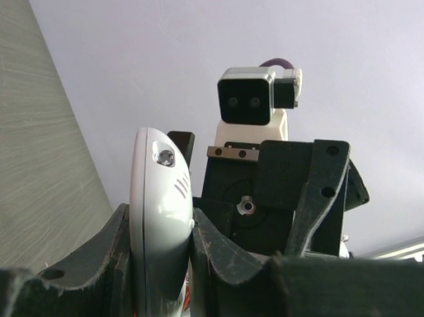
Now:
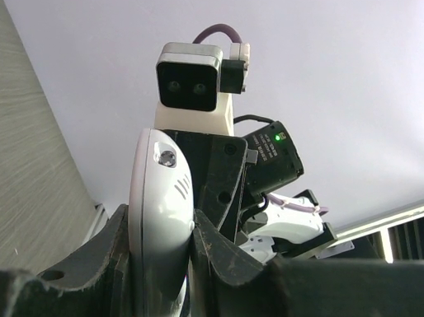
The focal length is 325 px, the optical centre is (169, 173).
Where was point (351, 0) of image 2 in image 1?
[375, 24]
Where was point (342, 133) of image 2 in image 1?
[370, 155]
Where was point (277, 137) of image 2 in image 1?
moved
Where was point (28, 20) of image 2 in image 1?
[62, 49]
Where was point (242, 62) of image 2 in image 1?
moved
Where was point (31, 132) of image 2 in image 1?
[63, 152]
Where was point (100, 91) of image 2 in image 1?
[127, 114]
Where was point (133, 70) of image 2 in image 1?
[159, 94]
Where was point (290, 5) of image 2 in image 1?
[313, 30]
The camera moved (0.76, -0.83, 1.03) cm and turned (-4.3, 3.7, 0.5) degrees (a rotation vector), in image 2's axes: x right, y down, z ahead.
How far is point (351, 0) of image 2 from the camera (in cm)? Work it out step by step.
Same point in image 1: (375, 24)
Lens distortion: small
Without the rotation = (375, 24) rotated by (4.3, -3.7, -0.5) degrees = (352, -2)
Shift in y = -2 - 0 = -2 px, too small to triangulate
Depth by eye: about 70.6 cm
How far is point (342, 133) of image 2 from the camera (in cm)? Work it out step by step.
Same point in image 1: (370, 155)
Lens distortion: small
Without the rotation = (370, 155) rotated by (4.3, -3.7, -0.5) degrees = (343, 130)
Shift in y = 130 - 133 = -3 px, too small to triangulate
Depth by eye: about 79.0 cm
